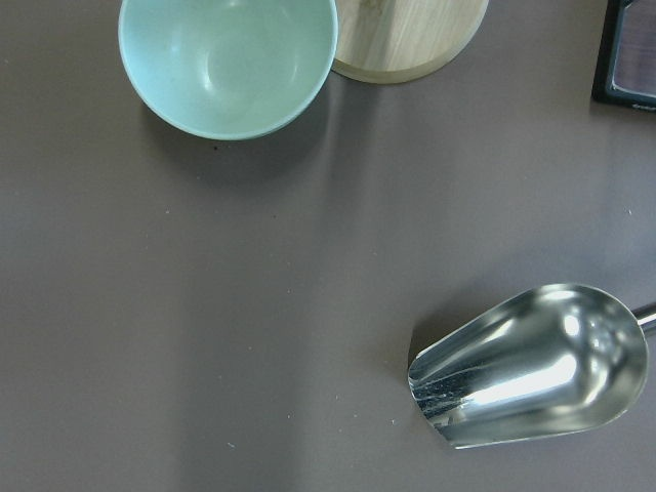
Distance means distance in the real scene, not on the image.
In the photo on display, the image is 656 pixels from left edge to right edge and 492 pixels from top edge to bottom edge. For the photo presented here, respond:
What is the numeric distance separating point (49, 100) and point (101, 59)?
0.049 meters

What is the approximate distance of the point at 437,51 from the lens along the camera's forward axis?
33.5cm

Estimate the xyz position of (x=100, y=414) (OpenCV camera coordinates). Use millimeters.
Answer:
(-168, 125, 348)

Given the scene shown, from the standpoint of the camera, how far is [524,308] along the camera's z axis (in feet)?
1.072

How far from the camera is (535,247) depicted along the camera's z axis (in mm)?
341

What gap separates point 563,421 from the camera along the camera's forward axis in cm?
32.6

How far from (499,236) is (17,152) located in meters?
0.360

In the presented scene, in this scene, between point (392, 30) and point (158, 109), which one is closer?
point (158, 109)

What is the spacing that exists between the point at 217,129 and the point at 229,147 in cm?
3.5

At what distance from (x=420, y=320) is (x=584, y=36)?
23.7 cm

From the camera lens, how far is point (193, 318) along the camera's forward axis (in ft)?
1.138

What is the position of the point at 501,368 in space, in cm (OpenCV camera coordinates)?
(11.9, 8.6, 32.8)

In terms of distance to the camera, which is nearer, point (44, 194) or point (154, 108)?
point (154, 108)

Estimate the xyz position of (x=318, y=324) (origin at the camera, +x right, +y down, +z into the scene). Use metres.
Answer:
(-0.008, 0.058, 0.345)

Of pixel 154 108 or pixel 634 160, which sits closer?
pixel 154 108

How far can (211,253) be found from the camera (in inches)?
13.66

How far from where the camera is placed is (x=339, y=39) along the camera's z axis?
0.337m

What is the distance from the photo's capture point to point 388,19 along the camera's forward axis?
33.4cm

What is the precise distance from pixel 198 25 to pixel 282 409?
0.282 metres

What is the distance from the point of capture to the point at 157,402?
347 millimetres

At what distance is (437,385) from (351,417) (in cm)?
6.6
